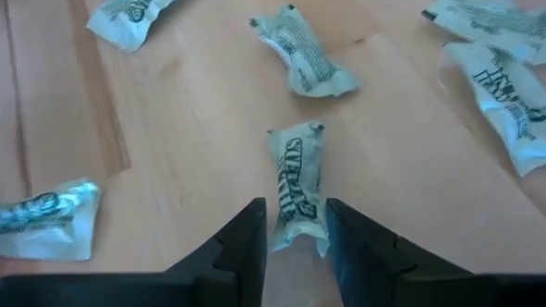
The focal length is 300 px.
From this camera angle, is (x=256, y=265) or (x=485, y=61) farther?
(x=485, y=61)

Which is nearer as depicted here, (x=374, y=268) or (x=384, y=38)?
(x=374, y=268)

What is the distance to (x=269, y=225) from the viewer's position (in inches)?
4.34

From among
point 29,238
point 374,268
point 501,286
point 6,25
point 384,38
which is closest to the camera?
point 501,286

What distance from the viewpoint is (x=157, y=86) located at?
5.63 inches

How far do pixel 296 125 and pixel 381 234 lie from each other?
0.06m

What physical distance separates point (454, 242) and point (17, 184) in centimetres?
17.6

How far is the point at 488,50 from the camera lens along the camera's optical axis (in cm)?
12.7

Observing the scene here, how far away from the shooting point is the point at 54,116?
0.461ft

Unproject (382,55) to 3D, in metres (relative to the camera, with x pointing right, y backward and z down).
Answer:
(0.050, -0.139, -0.045)

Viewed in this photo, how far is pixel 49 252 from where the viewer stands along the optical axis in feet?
0.36

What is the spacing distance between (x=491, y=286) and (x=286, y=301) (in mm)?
75

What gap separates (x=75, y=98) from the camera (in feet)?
0.47

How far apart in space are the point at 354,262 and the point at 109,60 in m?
0.15

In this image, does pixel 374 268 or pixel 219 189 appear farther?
pixel 219 189

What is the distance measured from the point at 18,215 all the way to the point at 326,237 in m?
0.11

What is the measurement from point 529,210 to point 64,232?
0.17 meters

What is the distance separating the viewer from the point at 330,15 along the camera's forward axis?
0.15 m

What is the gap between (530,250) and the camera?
100mm

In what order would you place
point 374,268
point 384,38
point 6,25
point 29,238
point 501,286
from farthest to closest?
point 6,25, point 384,38, point 29,238, point 374,268, point 501,286

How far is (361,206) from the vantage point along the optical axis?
4.34 inches

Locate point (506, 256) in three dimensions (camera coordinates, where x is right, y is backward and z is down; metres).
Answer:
(0.078, -0.100, 0.035)

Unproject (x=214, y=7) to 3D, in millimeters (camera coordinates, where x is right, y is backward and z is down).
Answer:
(-32, -162, -79)
